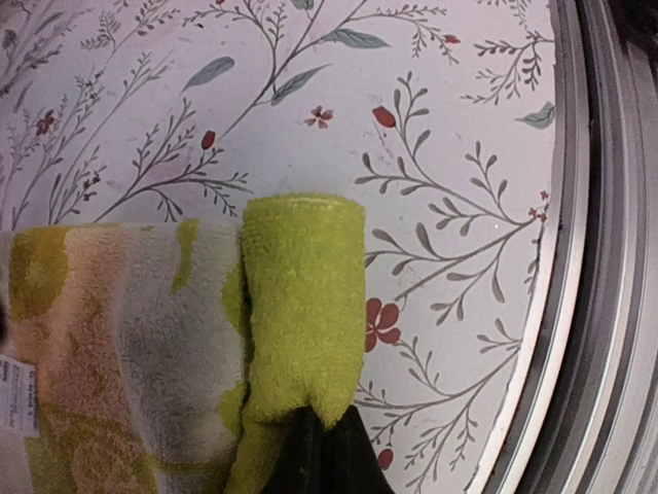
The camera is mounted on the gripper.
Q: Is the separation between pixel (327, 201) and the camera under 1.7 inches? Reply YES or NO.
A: NO
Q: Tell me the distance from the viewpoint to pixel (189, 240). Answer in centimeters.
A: 9.5
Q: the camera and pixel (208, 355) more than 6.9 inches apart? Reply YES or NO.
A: NO
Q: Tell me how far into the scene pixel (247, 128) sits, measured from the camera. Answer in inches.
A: 5.1
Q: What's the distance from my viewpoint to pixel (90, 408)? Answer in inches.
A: 3.8
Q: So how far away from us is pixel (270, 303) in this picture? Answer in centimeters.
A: 8.8
